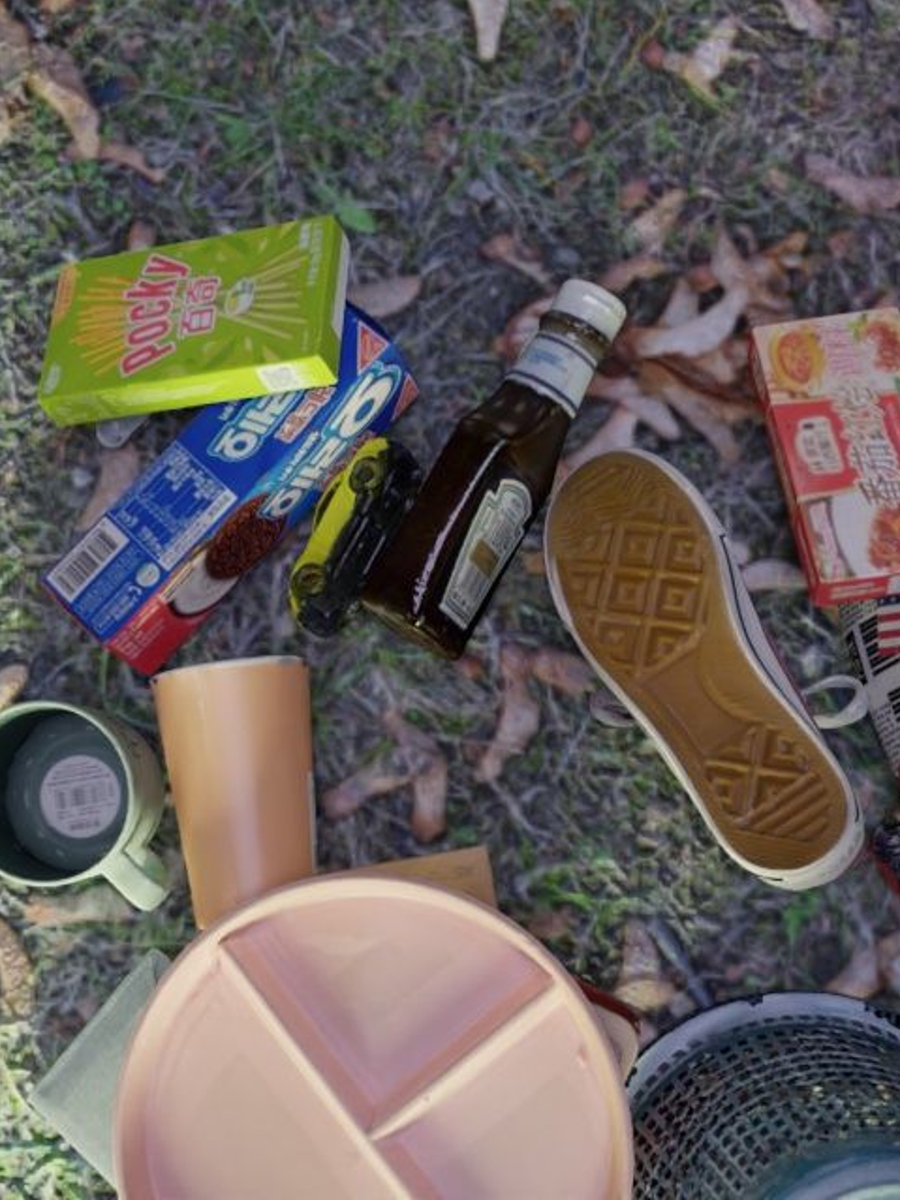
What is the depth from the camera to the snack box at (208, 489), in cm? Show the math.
Edges: (382, 327), (91, 634)
True size across the line of sight ≈ 21.1 cm
Size in pixels = sqrt((382 - 91)^2 + (634 - 327)^2) = 423 px
Focal length ≈ 1720 px
Distance = focal length * true size / size in pixels = 1720 * 21.1 / 423 = 85.8 cm
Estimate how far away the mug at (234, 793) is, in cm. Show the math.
Edges: (219, 661), (258, 898)
True size across the line of sight ≈ 11.5 cm
Size in pixels = sqrt((258 - 219)^2 + (898 - 661)^2) = 240 px
Distance = focal length * true size / size in pixels = 1720 * 11.5 / 240 = 82.4 cm
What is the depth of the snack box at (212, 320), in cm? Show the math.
Edges: (47, 344), (345, 298)
True size across the line of sight ≈ 15.0 cm
Size in pixels = sqrt((345 - 47)^2 + (344 - 298)^2) = 302 px
Distance = focal length * true size / size in pixels = 1720 * 15.0 / 302 = 85.4 cm
